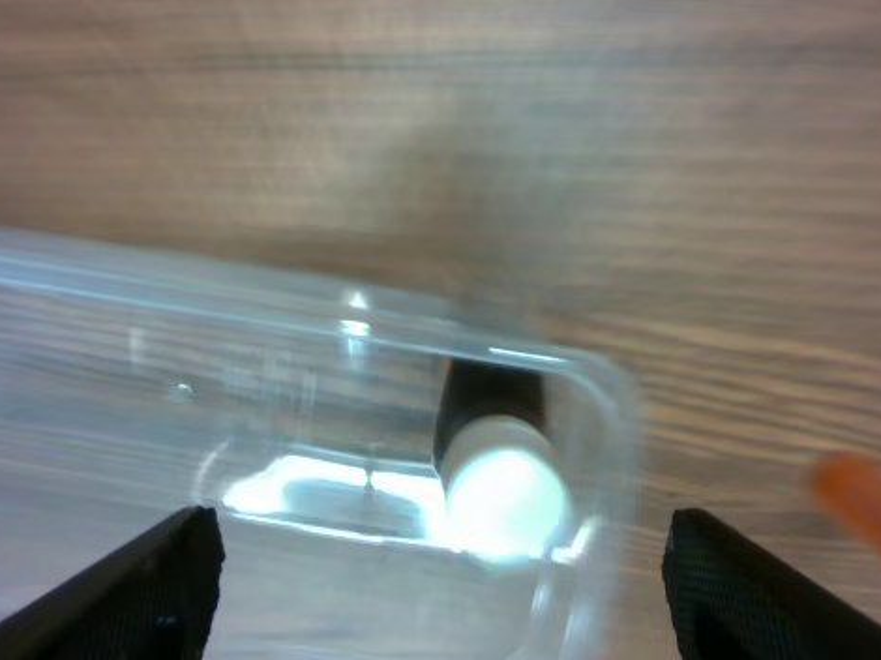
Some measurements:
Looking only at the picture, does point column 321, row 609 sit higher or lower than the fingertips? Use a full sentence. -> Point column 321, row 609 is lower in the picture.
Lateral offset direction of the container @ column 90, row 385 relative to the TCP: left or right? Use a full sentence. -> The side of the gripper that the container @ column 90, row 385 is on is the left.
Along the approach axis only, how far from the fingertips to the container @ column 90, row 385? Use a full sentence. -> Looking down the gripper's axis, the fingertips are behind the container @ column 90, row 385 by 6 in.
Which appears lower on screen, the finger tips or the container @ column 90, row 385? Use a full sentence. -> The finger tips are lower in the picture.
